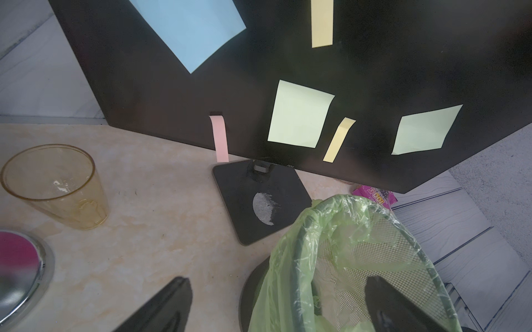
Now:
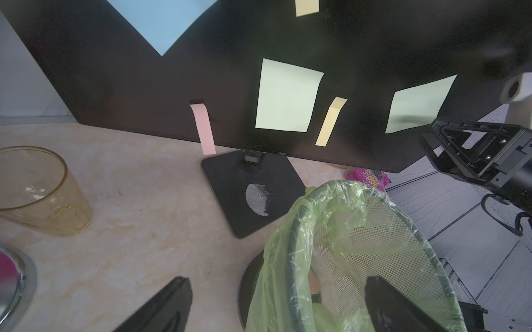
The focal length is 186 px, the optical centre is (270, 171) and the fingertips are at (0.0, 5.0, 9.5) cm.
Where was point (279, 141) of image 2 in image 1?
[289, 155]
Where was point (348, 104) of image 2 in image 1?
[357, 125]
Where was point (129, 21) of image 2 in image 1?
[166, 43]
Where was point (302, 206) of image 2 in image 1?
[309, 217]
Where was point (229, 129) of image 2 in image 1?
[243, 140]
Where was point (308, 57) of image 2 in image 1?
[321, 80]
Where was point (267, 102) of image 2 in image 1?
[280, 119]
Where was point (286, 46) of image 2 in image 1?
[302, 70]
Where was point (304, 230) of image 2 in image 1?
[310, 239]
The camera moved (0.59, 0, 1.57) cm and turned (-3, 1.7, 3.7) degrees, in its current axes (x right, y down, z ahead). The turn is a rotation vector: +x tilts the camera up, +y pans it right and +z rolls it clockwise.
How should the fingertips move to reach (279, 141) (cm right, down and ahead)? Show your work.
Match in image 1: (289, 155)
Lens distortion: small
Without the rotation = (289, 155) rotated by (3, -1.7, -3.7) degrees = (282, 144)
Disparity in x = 282 - 279 = 3 px, too small to triangulate
Estimated depth ≈ 31.8 cm
Right of the camera ≈ 1.6 cm
Down from the camera ≈ -4.8 cm
Offset = (right, down, depth) - fingertips = (1.6, -4.8, 31.8) - (0.0, 5.0, 9.5) = (1.6, -9.8, 22.3) cm
Between the fingers? no
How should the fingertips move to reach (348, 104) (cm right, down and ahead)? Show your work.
Match in image 1: (357, 125)
Lens distortion: small
Without the rotation = (357, 125) rotated by (3, -1.7, -3.7) degrees = (348, 110)
Disparity in y = 110 - 104 = 6 px, too small to triangulate
Estimated depth ≈ 26.2 cm
Right of the camera ≈ 11.1 cm
Down from the camera ≈ -8.9 cm
Offset = (right, down, depth) - fingertips = (11.1, -8.9, 26.2) - (0.0, 5.0, 9.5) = (11.1, -13.9, 16.7) cm
Between the fingers? no
